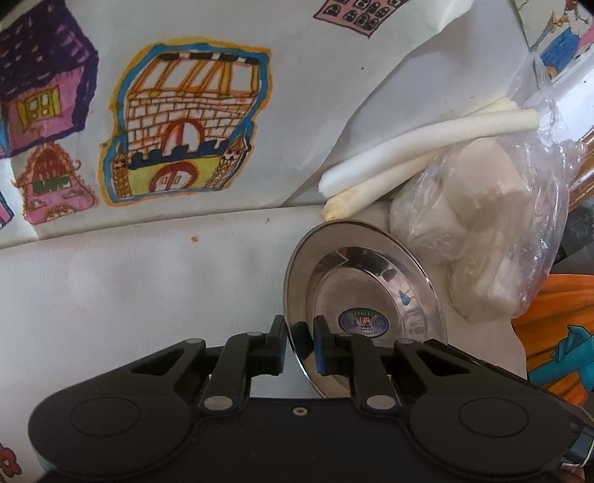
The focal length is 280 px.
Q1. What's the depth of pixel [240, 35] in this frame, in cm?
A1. Approx. 8 cm

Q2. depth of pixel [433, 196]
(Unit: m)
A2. Approx. 0.21 m

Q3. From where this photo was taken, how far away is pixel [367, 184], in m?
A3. Approx. 0.22 m

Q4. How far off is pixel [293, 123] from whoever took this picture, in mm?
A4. Approx. 145 mm

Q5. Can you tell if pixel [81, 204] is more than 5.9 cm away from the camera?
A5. Yes

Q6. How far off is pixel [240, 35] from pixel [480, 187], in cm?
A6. Approx. 19 cm

